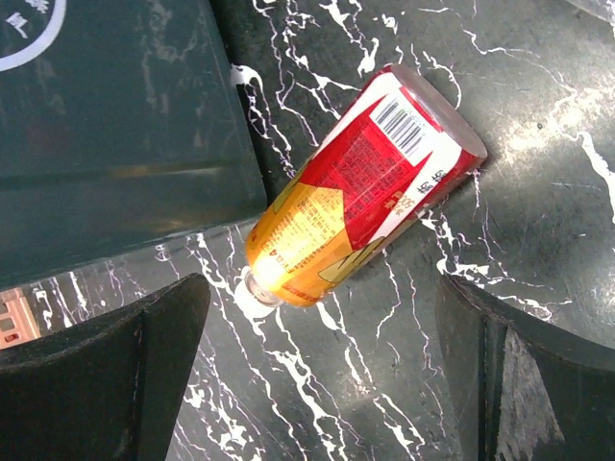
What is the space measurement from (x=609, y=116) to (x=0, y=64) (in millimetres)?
270

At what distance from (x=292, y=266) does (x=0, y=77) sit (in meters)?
0.150

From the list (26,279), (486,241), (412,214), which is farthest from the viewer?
(486,241)

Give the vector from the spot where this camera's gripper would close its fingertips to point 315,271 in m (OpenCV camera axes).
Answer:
(0.000, 0.004, 0.084)

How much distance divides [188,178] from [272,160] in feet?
0.267

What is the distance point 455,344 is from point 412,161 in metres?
0.093

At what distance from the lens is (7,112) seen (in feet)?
0.552

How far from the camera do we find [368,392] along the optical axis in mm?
299

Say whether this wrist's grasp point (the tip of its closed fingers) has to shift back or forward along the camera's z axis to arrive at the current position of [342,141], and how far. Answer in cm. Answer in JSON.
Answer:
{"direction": "forward", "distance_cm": 5.6}

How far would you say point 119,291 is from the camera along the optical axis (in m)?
0.436

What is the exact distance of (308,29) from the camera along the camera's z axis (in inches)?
10.89

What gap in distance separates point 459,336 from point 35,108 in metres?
0.184

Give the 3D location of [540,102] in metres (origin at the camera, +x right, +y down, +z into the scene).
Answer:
(0.124, -0.068, 0.211)

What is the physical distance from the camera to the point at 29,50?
0.181 m

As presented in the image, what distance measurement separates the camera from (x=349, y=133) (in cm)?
20.3

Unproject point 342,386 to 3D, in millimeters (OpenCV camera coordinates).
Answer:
(27, 117, 310)

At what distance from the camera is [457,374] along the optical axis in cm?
11.9

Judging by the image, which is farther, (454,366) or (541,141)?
(541,141)

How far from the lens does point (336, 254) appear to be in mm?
225

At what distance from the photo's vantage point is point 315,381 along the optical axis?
323 millimetres

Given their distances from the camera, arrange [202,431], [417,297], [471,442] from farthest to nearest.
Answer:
[202,431] → [417,297] → [471,442]

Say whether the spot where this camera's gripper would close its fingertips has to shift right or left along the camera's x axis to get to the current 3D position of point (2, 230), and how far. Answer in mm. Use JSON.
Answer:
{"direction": "left", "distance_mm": 115}

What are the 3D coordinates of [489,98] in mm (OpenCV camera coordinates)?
(102, -74, 224)

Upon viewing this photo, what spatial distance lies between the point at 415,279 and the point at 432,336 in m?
0.039

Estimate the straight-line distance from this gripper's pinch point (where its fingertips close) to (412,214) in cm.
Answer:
8.2

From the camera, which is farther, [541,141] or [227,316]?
[227,316]

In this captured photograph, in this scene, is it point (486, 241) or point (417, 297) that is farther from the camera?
point (417, 297)
